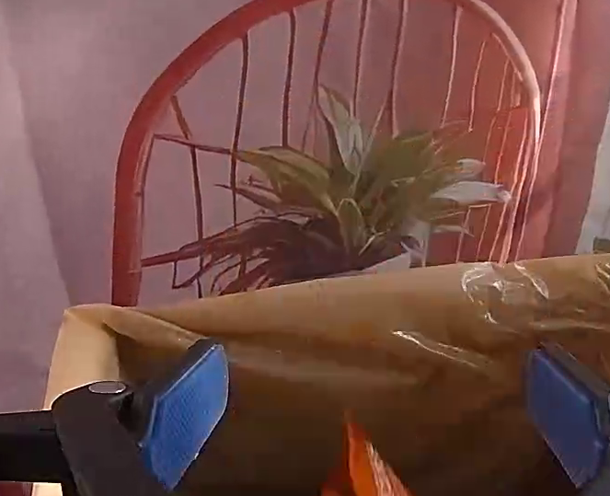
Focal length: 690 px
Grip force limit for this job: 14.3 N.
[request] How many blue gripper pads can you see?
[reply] Two pads
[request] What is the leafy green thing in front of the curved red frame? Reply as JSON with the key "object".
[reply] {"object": "plant"}
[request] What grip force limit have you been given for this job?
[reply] My grip force limit for this job is 14.3 N.
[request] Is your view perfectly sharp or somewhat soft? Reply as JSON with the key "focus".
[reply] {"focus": "somewhat soft"}
[request] Could you check which is nearer to the camera, the surface at column 313, row 226 or the surface at column 114, row 364? Format: JSON
[reply] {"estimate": "surface at column 114, row 364"}
[request] If I drew a straight line from the spot at column 387, row 334 to the surface at column 438, row 121, how long would it be in meters? Format: JSON
[reply] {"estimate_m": 0.310}
[request] Find the distance between the spot at column 387, row 334 and the camera. (in meters) Format: JSON
[reply] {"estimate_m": 0.291}
